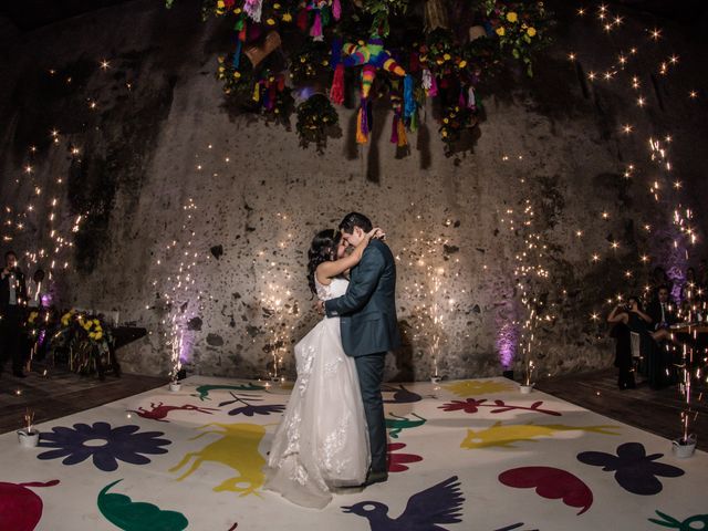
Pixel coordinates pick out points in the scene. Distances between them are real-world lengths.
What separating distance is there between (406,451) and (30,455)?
7.64ft

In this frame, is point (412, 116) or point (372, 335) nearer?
point (372, 335)

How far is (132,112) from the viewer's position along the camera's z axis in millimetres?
6809

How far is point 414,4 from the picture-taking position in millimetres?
6383

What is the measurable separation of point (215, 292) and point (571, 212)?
4.38m

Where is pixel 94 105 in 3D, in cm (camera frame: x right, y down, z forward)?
(-352, -217, 703)

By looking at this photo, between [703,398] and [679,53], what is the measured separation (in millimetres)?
5268

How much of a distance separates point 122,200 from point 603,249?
19.7 ft

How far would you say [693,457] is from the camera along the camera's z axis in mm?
3182

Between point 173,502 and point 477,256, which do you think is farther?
point 477,256

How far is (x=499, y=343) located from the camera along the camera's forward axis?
6.03 m

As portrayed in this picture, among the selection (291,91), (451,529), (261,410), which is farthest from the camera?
(291,91)

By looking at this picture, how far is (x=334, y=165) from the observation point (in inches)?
244

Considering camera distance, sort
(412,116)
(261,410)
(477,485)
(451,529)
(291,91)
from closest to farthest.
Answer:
(451,529)
(477,485)
(261,410)
(412,116)
(291,91)

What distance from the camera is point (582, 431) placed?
3803 millimetres

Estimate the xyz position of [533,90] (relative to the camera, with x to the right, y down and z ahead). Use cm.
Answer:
(229, -223, 660)

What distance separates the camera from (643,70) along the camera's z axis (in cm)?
721

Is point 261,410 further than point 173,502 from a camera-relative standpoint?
Yes

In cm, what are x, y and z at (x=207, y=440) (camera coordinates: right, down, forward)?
(-103, 123, 364)

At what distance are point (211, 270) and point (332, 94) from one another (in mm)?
2460

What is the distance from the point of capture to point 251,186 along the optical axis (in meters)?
6.20

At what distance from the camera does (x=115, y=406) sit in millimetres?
4449

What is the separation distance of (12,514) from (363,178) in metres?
4.69
